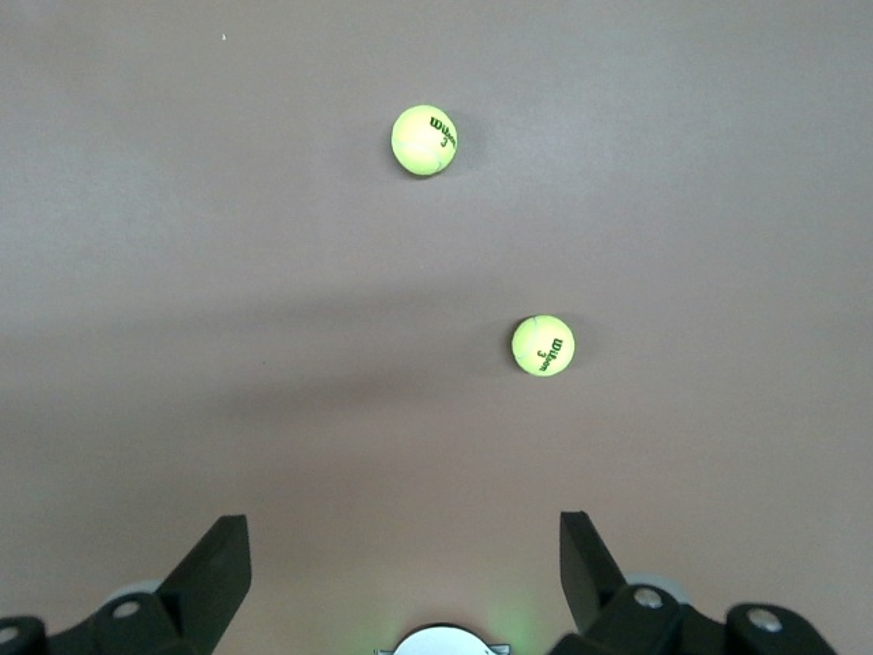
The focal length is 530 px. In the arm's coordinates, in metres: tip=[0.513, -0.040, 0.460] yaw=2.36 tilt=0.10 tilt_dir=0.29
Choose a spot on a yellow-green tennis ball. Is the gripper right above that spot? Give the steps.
Yellow-green tennis ball: pixel (423, 135)
Going straight down, the gripper lands at: (446, 299)
Error right in the image ~ -0.020 m
Error up in the image ~ 0.172 m
Image right, in the arm's axes = (cos(yaw), sin(yaw)) = (cos(2.36), sin(2.36)) = (-0.710, 0.704)
Image up, in the arm's axes = (-sin(yaw), cos(yaw)) = (-0.704, -0.710)
Move = error right * image right + error up * image up = -0.020 * (-0.710, 0.704) + 0.172 * (-0.704, -0.710) = (-0.107, -0.136) m
Goal = tip + move = (0.513, -0.040) + (-0.107, -0.136) = (0.406, -0.176) m
Length of the move = sqrt((-0.107)**2 + (-0.136)**2) = 0.173 m
Lined up (within 0.02 m)? 0.173 >= 0.02, so no
